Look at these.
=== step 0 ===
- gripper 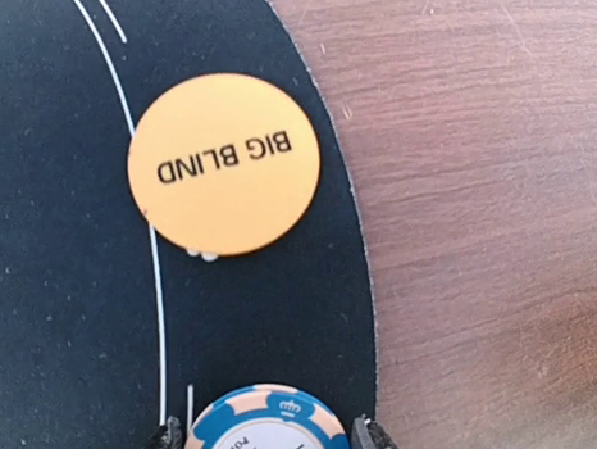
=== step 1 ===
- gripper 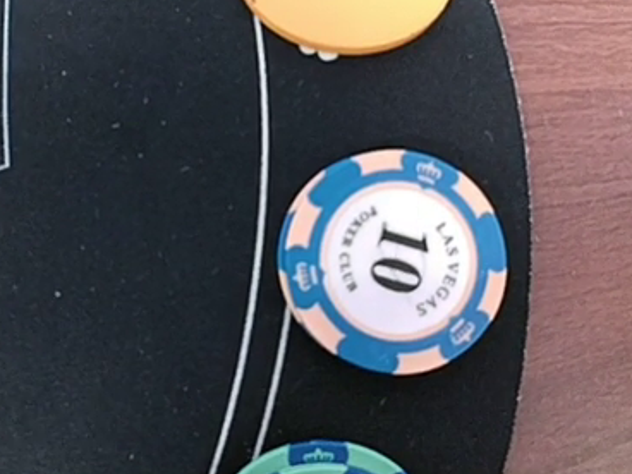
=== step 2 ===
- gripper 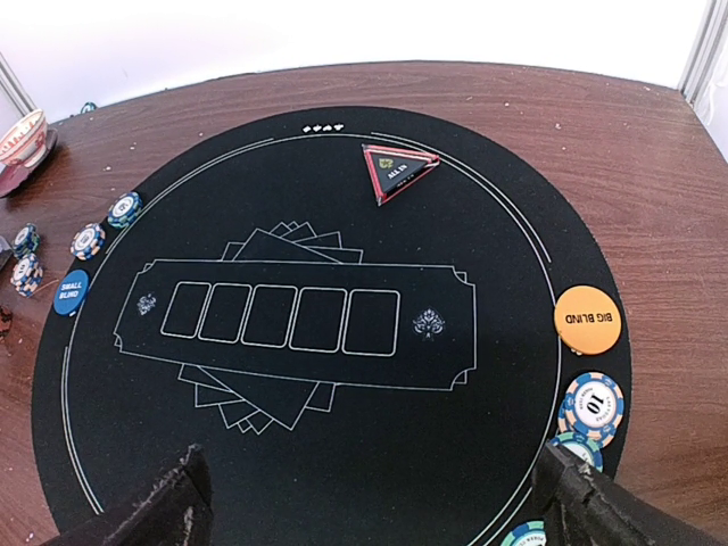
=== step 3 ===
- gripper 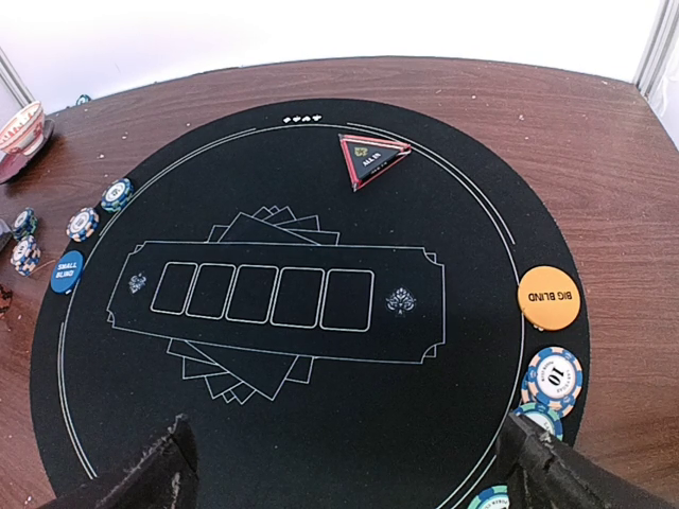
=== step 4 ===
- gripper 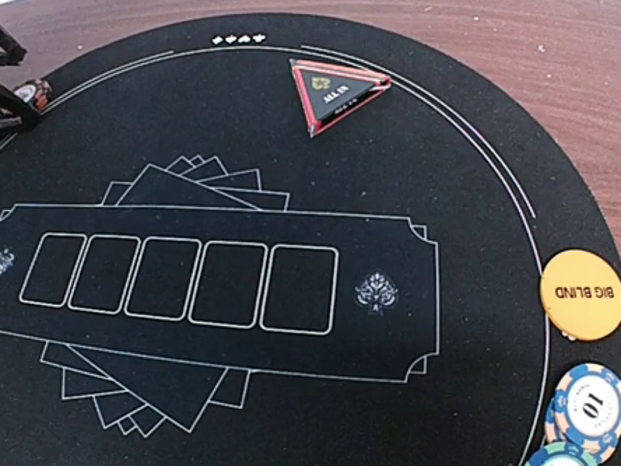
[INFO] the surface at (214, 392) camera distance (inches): 8
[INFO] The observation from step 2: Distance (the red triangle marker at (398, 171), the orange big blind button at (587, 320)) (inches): 7
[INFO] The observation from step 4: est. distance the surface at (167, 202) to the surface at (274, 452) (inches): 6
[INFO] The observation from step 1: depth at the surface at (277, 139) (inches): 4
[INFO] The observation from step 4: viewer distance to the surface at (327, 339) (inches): 8
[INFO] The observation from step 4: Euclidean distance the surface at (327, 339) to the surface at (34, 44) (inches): 16
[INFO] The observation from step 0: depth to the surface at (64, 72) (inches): 4
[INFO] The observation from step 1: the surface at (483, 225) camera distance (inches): 4
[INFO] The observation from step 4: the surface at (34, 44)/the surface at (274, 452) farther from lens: surface at (34, 44)
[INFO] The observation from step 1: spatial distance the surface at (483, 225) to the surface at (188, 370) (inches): 2
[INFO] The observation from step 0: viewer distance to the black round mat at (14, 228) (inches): 4
